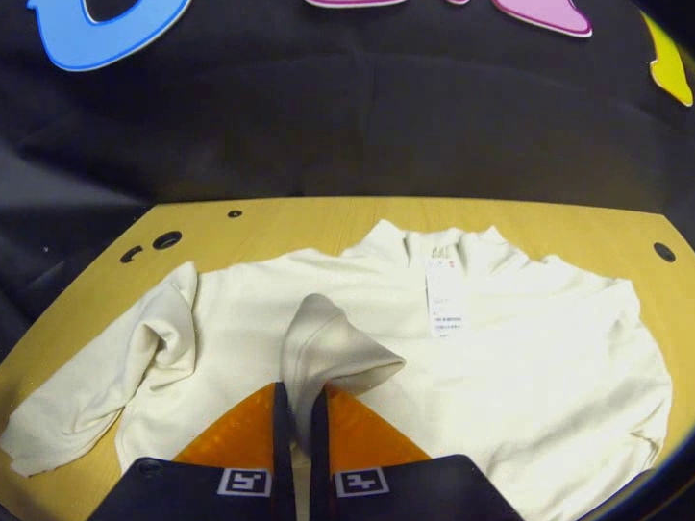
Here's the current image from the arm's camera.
Give a pixel on a white label, and its distance along the optical axis in inches. (Use N/A if it's out of view.)
Answer: <444, 298>, 12.2 inches
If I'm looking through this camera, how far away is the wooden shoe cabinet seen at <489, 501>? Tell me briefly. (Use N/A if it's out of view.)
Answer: N/A
Where in the image can you see the wooden table? (Use N/A if it's out of view.)
Answer: <287, 225>
